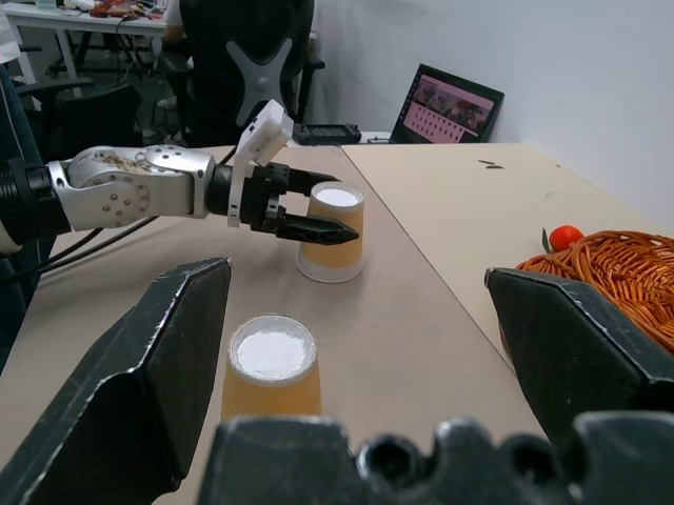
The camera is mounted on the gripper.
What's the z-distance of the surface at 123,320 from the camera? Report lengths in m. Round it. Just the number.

0.07

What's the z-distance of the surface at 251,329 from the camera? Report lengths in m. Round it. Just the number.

0.24

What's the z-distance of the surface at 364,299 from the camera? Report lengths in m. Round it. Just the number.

0.41

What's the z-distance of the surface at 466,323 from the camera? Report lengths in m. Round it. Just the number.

0.40

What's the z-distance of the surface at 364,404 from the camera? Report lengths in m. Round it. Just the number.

0.31

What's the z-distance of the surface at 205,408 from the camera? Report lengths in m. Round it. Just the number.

0.08

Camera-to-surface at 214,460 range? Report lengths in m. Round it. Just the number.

0.05

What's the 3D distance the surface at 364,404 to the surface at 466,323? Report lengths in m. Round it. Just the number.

0.14

